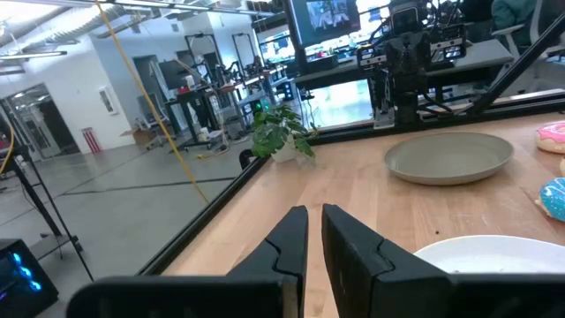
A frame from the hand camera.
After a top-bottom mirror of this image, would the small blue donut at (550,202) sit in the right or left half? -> right
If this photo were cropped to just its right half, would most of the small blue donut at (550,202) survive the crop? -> yes
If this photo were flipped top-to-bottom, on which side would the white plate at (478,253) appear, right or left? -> right
